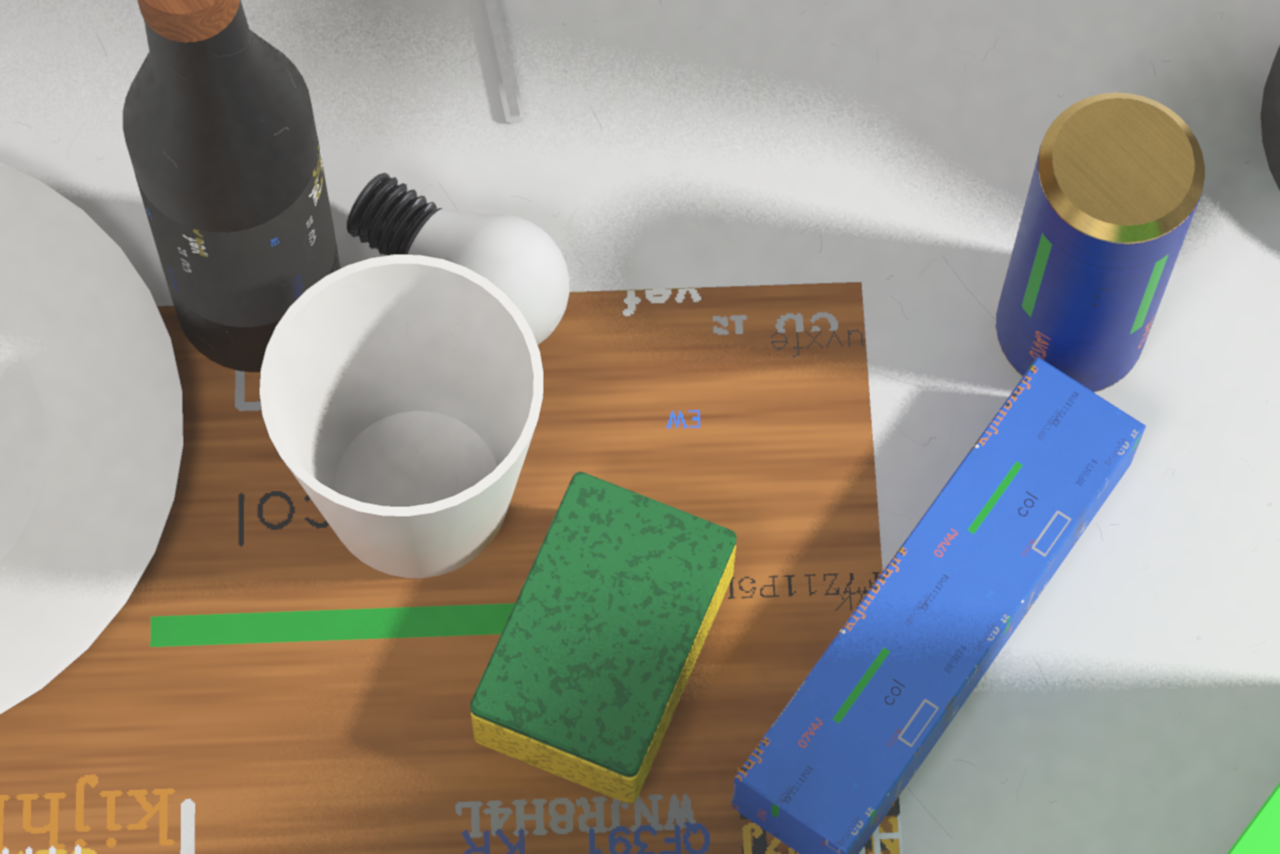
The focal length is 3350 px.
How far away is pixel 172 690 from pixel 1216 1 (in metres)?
0.46

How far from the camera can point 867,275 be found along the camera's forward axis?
1190mm

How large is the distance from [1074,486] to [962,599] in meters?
0.06

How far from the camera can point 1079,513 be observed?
1117 millimetres

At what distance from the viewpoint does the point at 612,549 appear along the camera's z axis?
1.11 meters

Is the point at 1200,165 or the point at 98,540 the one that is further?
the point at 98,540

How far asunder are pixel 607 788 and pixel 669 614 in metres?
0.06

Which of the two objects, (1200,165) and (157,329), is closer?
(1200,165)

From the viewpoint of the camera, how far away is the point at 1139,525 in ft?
3.79

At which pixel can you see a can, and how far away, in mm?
(1099, 237), 1053 mm

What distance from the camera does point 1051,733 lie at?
1.13 m

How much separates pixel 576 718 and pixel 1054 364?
0.686 feet

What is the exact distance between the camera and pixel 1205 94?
1.22 metres

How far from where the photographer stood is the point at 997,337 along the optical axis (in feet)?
3.86

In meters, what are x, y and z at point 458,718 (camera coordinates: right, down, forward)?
(-0.061, 0.098, 1.128)

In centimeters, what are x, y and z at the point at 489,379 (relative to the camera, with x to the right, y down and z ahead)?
(-5.1, -1.6, 112.4)

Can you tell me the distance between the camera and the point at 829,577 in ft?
3.77

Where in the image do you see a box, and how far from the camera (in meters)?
[937, 616], 1.103 meters
